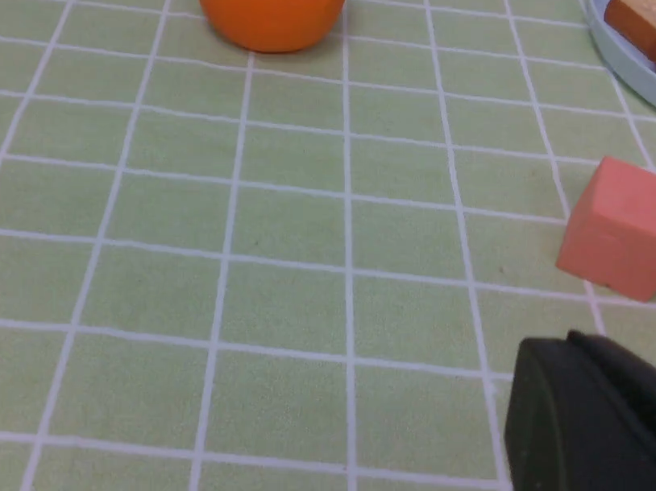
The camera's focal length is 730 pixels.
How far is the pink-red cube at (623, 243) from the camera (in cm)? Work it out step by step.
True size: about 4.6 cm
Endpoints: (607, 286), (652, 172)
Size in pixels = sqrt((652 - 607)^2 + (286 - 172)^2) = 123 px
Distance from the camera = focal length * true size / size in pixels = 730 * 4.6 / 123 = 27.3 cm
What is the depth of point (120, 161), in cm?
29.7
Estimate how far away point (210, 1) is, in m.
0.343
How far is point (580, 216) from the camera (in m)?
0.275
